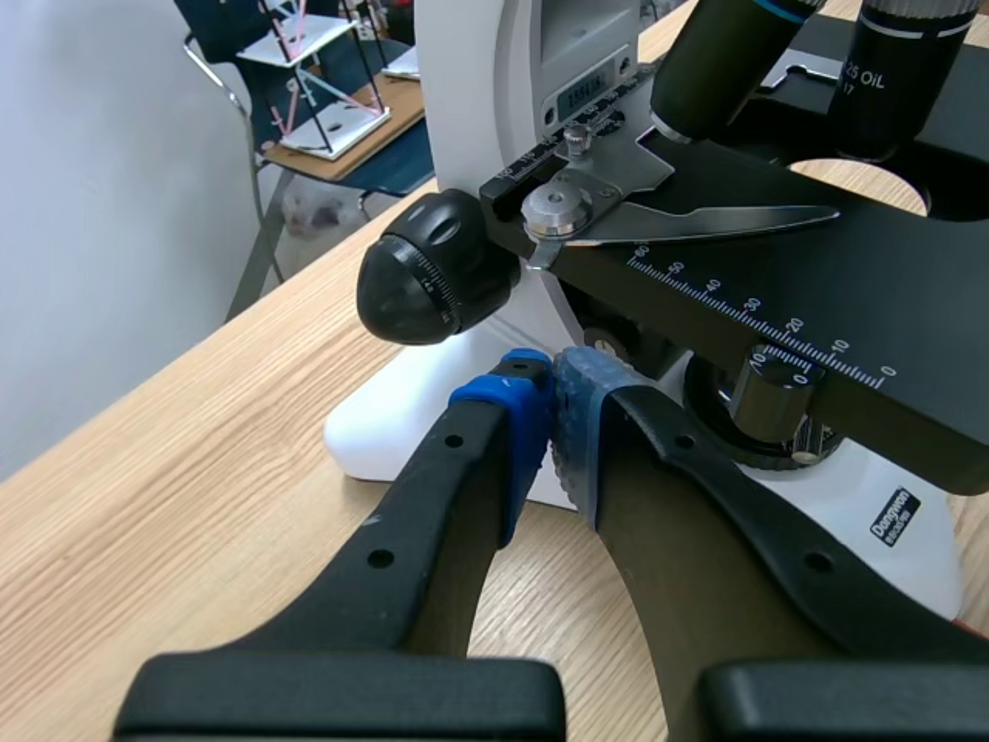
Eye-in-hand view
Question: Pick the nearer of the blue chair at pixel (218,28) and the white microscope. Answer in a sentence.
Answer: The blue chair at pixel (218,28) and the white microscope differ in depth, and the closer of them is the white microscope.

